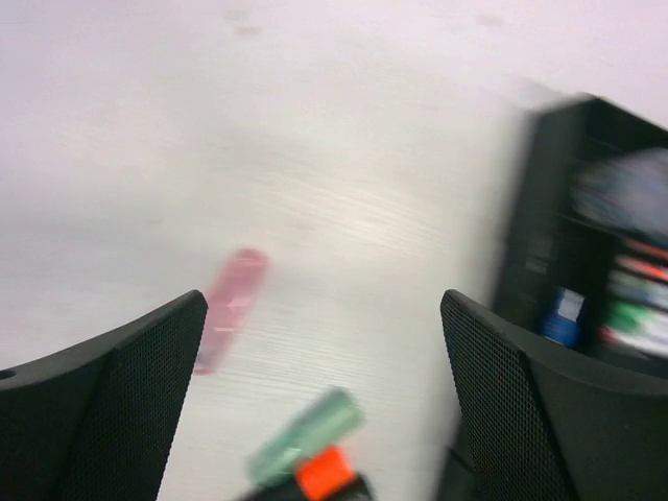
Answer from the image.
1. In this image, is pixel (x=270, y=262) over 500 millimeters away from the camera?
Nope.
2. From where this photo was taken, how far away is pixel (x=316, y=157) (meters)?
Around 0.27 meters.
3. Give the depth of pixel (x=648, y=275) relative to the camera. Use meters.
Around 0.34 meters.
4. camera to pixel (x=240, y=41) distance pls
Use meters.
Around 0.25 meters.
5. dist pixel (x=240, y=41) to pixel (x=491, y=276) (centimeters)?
Around 24 centimeters.
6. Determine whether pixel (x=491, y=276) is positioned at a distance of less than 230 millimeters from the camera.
Nope.
